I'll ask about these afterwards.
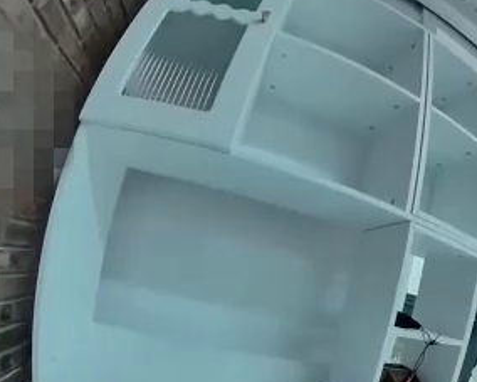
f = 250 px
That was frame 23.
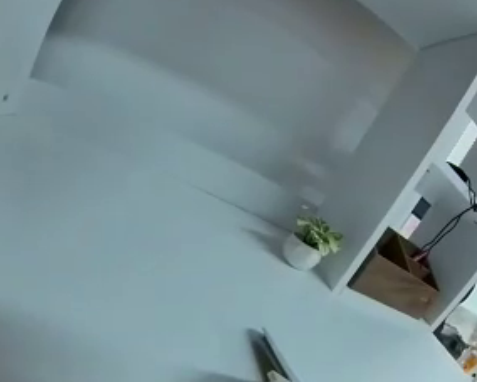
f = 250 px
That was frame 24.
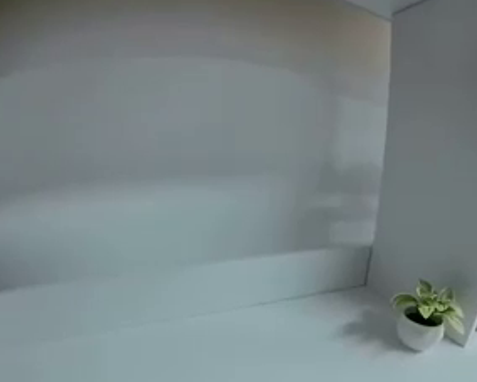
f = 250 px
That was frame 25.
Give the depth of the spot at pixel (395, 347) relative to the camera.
Approx. 0.232 meters.

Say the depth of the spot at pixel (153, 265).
Approx. 0.427 meters.

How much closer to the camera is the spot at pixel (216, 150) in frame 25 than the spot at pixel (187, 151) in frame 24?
0.077 meters.

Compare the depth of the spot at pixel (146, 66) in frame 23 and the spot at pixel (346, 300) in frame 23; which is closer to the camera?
The spot at pixel (146, 66) in frame 23.

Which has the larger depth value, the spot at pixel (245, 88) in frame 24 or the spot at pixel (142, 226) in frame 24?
The spot at pixel (245, 88) in frame 24.

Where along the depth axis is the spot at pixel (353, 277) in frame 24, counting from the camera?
Approx. 0.352 meters.

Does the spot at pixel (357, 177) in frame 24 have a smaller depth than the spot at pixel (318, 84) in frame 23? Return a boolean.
True

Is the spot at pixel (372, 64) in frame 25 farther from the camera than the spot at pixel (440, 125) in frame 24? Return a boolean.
True

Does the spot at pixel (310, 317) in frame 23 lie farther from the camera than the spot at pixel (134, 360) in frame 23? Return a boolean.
True

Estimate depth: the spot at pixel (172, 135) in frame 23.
Approx. 0.474 meters.

